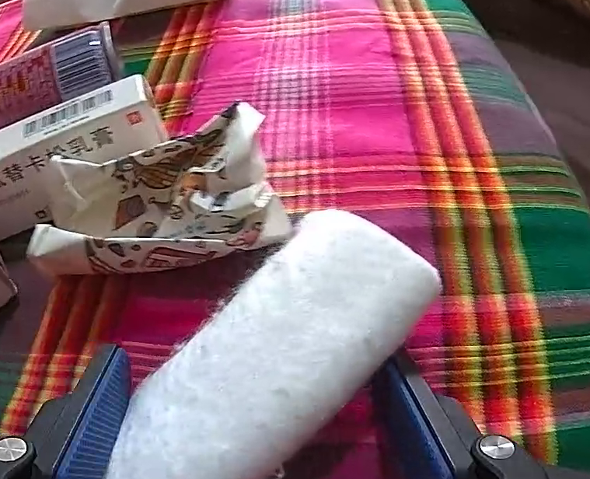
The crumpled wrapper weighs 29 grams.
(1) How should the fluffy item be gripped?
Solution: Gently, without squashing it
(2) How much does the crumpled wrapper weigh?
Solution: The crumpled wrapper weighs 29 grams.
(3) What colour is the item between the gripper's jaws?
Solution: White
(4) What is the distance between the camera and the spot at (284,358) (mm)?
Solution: Around 105 mm.
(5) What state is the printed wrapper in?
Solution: The printed wrapper is crumpled.
